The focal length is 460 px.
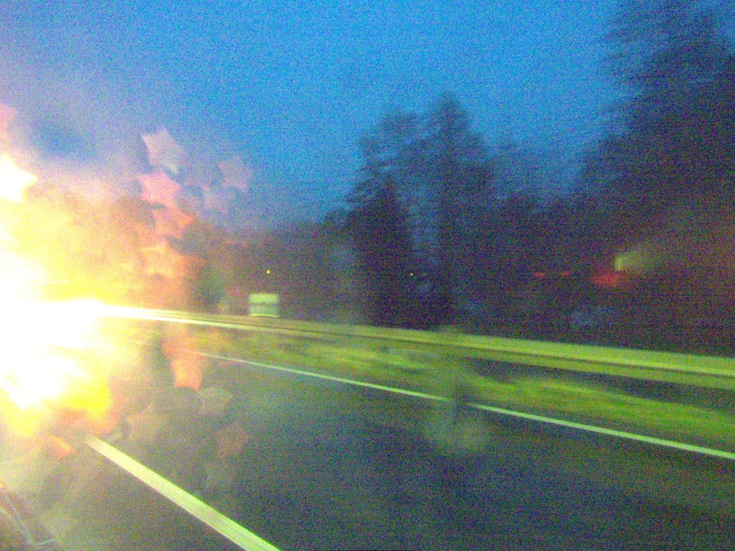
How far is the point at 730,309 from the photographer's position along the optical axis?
35.9 meters

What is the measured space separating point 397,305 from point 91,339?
44608 millimetres

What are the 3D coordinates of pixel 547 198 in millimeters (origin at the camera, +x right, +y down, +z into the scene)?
(13353, -5520, 33647)

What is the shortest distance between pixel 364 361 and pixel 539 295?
1688 centimetres

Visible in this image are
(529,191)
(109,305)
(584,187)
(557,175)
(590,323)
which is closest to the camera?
(109,305)

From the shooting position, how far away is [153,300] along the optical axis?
47.9 meters

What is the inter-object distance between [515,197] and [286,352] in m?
26.5

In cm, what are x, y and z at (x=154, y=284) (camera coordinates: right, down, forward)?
(-2497, 100, 5422)

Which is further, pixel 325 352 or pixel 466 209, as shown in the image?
pixel 325 352

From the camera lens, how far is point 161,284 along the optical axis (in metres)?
54.0

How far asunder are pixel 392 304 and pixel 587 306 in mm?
31931

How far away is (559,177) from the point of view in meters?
36.2

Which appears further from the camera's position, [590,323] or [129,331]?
[590,323]

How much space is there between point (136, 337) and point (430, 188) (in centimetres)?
3722

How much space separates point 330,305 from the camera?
63.8m

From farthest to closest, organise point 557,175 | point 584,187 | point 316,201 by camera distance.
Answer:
point 584,187 > point 557,175 > point 316,201

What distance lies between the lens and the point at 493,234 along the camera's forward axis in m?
30.0

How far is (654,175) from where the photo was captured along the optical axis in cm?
2473

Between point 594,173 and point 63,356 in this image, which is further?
point 594,173

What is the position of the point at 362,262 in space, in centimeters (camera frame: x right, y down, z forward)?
(-54, -158, 5686)

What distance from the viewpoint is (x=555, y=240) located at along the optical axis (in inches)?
1344

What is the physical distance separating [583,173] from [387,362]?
26329 millimetres

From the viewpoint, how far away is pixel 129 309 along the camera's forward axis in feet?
46.3
